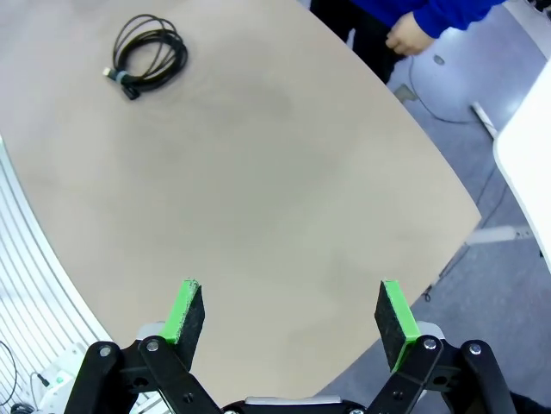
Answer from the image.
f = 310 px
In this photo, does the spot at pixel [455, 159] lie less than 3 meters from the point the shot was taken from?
Yes.

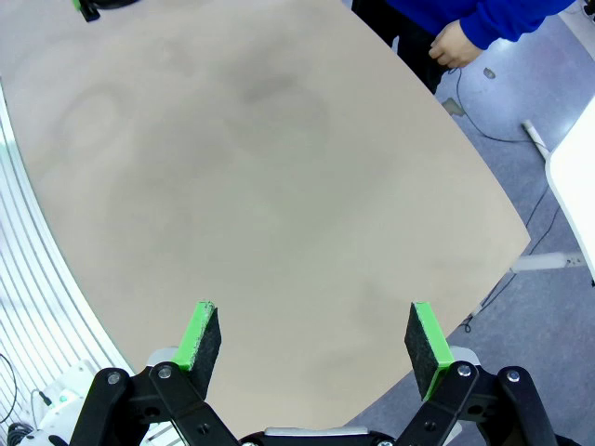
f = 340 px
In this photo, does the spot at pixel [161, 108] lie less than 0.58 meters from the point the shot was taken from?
Yes.

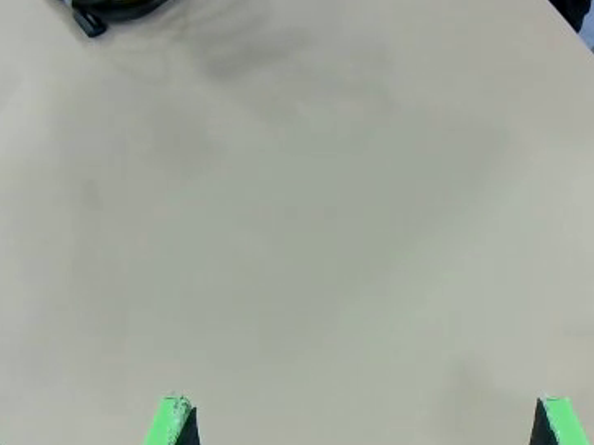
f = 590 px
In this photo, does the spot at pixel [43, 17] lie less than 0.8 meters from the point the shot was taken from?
Yes.

